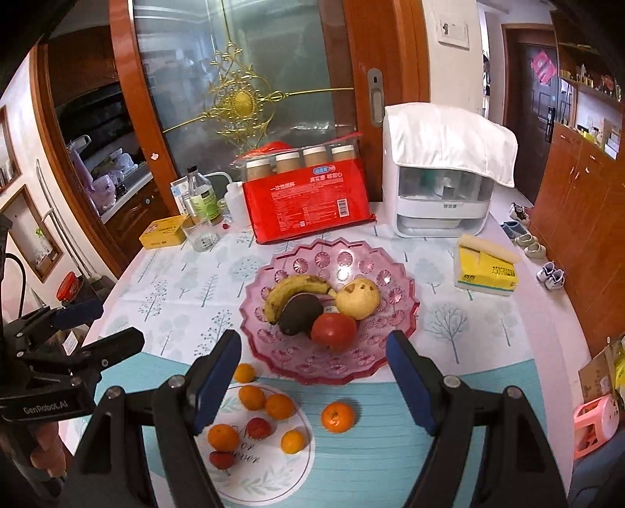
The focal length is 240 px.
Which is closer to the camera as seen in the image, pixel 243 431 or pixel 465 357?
pixel 243 431

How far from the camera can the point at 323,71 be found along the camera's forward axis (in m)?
0.455

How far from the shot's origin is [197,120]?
555mm

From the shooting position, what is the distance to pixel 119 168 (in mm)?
1179

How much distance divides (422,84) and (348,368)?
0.625m

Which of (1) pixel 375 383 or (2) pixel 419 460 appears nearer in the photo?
(2) pixel 419 460

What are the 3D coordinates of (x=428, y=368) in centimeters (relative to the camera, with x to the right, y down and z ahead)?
(4.2, 3.7, 7.5)

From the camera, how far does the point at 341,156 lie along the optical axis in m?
0.506

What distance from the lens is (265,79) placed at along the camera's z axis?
47.0 cm

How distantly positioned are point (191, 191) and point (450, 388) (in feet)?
2.419

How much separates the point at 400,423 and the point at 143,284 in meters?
0.686

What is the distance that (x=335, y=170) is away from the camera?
505 millimetres

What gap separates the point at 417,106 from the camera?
0.351m

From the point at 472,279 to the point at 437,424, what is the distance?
425 millimetres

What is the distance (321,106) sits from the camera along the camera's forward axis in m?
0.527

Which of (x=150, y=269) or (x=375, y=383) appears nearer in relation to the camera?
(x=375, y=383)

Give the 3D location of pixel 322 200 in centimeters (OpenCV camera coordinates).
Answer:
(2.2, -15.6, 52.7)

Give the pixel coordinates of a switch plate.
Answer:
(453, 29)
